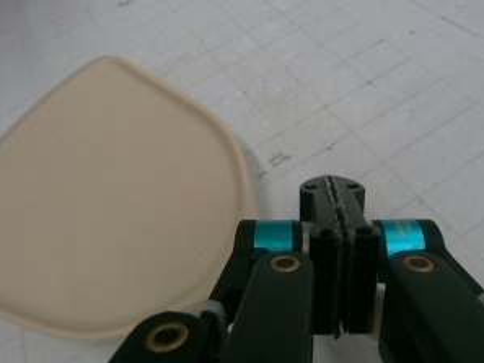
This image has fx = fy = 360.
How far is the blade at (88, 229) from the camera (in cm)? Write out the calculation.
True size ≈ 11.7 cm
Opposite edges: (29, 328), (173, 89)
Apparent size = sqrt((173 - 29)^2 + (328 - 89)^2) = 279 px
Distance = focal length * true size / apparent size = 360 * 11.7 / 279 = 15.1 cm
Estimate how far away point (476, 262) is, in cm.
10.9
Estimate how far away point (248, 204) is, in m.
0.12
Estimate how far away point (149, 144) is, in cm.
16.0
